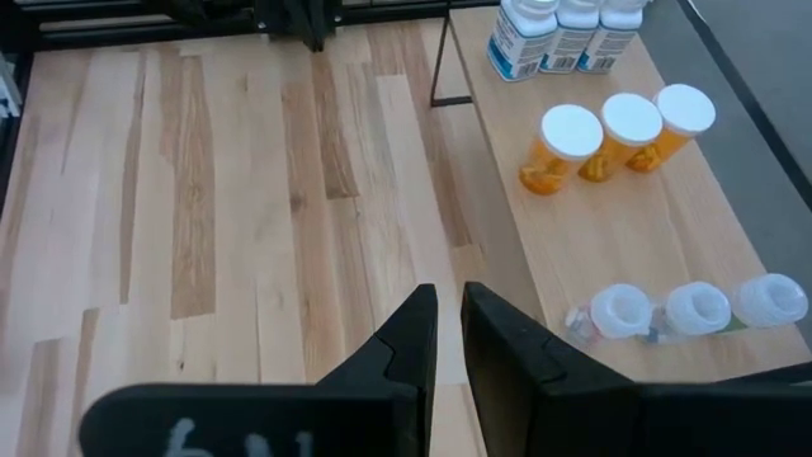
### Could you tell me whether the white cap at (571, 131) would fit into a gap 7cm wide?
Yes

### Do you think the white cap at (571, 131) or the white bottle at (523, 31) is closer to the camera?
The white cap is closer.

